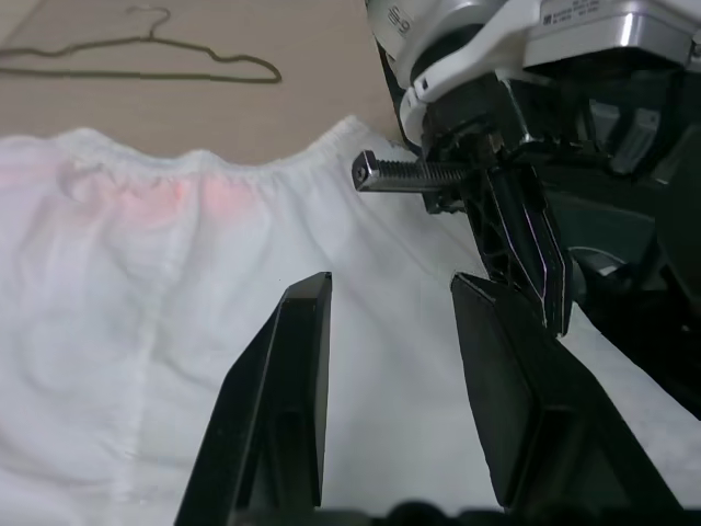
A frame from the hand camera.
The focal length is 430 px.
Q1. the depth at point x=319, y=104? Roughly is fine.
A1. 40cm

Q2. Work out how far point x=405, y=190 is from the camera's viewpoint. Roughly is fine.
A2. 18cm

Q3. Point x=232, y=33 is how far from the camera? Roughly is fine.
A3. 49cm

Q4. which one is more distant point x=221, y=329 or point x=550, y=87
A4. point x=221, y=329

Q5. When you look at this photo, can you tell me which of the two, point x=458, y=276 or point x=165, y=240, is positioned farther away from the camera that took it?
A5. point x=165, y=240

Q6. Distance between point x=221, y=329 and point x=232, y=33 please
Roughly is fine.
A6. 41cm

